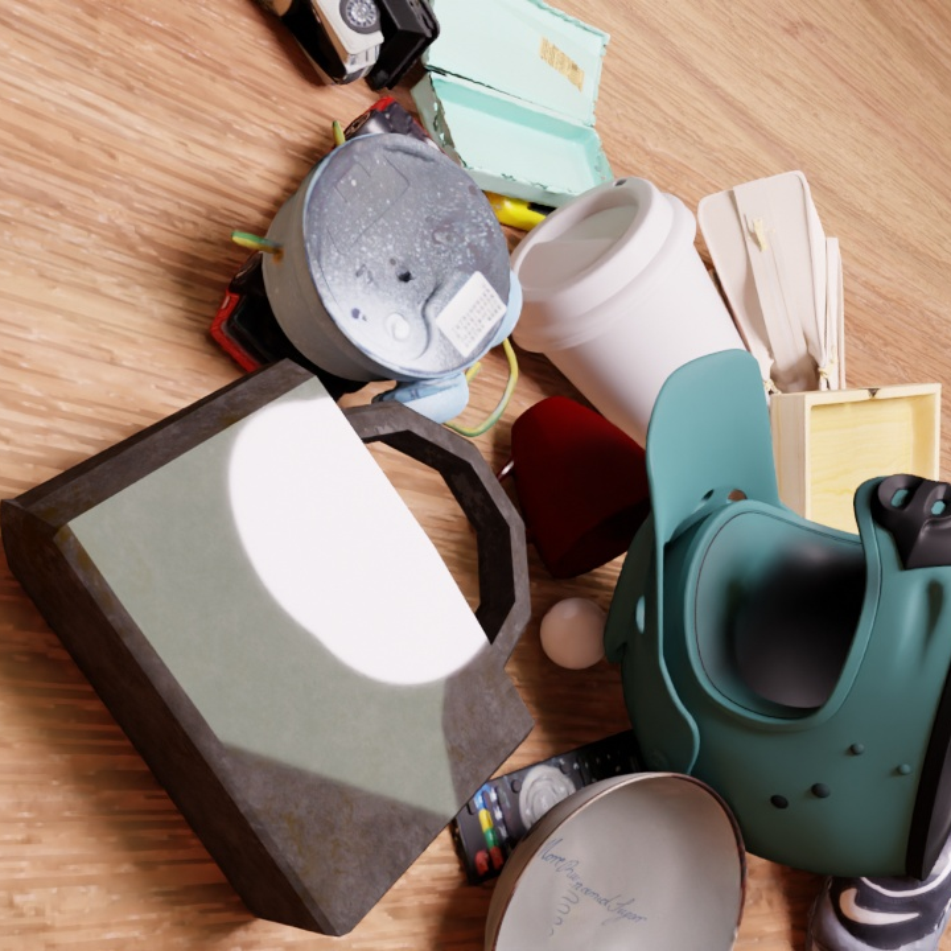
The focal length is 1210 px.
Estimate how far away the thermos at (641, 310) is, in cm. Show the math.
Opposite edges: (585, 191), (741, 349)
True size across the view ≈ 14.3 cm
Apparent size = √((741 − 585)² + (349 − 191)²) = 222 px
Distance = focal length × true size / apparent size = 1210 × 14.3 / 222 = 77.9 cm
